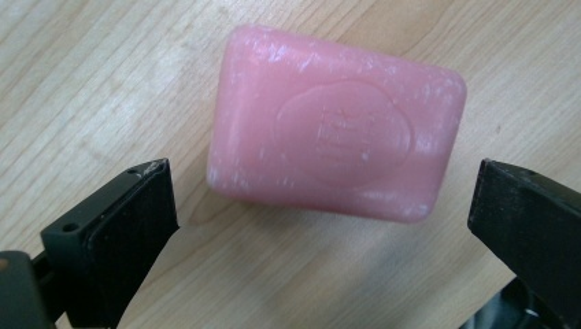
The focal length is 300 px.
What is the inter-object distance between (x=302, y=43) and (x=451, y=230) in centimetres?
10.6

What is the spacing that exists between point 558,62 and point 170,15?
6.10 inches

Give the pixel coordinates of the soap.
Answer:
(336,140)

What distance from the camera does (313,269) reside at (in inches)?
5.04

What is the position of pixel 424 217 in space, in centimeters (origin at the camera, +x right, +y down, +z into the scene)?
(4.2, 1.7, 9.4)

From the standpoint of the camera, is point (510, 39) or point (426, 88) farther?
point (510, 39)

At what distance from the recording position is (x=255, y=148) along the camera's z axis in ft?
0.27

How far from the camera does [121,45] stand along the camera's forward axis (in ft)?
0.34

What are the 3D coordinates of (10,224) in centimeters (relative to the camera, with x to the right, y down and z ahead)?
(-10.7, 2.3, 11.2)

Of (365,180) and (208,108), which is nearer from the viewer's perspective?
(365,180)

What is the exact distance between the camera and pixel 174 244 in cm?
12.0

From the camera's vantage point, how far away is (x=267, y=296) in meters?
0.13

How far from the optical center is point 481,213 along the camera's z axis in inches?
3.17

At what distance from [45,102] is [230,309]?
107mm

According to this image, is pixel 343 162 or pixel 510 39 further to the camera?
pixel 510 39

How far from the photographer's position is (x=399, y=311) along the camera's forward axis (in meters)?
0.14

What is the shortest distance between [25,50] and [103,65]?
0.083ft

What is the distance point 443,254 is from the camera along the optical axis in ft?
0.44
